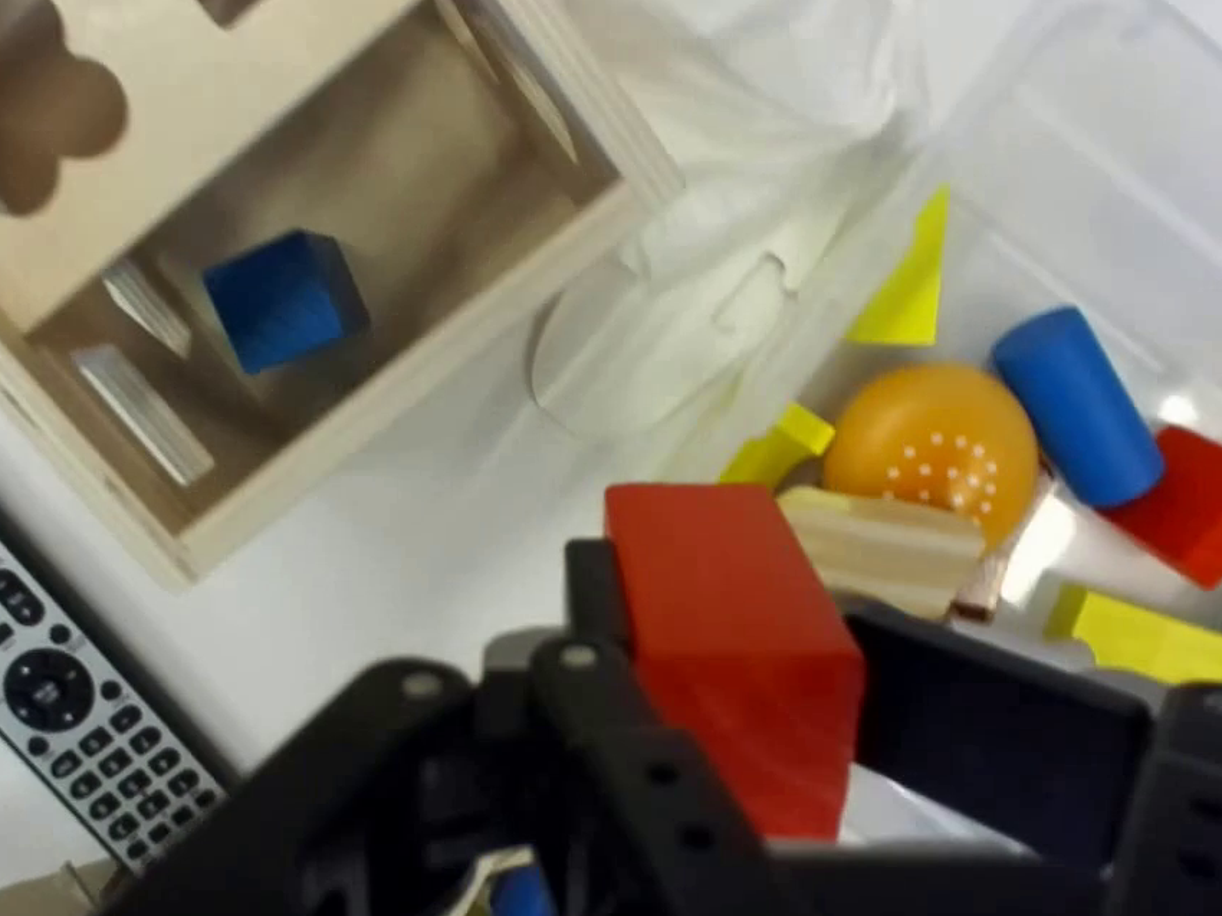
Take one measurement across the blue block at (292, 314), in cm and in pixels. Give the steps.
Physical size ≈ 3.1 cm
Opposite edges: (262, 245), (311, 355)
Apparent size = sqrt((311 - 262)^2 + (355 - 245)^2) = 120 px
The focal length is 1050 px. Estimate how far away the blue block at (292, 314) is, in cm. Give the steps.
Depth = focal length * physical size / apparent size = 1050 * 3.1 / 120 = 27.1 cm
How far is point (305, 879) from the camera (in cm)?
9.0
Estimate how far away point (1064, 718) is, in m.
0.122
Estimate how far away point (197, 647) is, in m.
0.374
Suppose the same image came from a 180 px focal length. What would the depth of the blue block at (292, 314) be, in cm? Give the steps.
Depth = focal length * physical size / apparent size = 180 * 3.1 / 120 = 4.7 cm
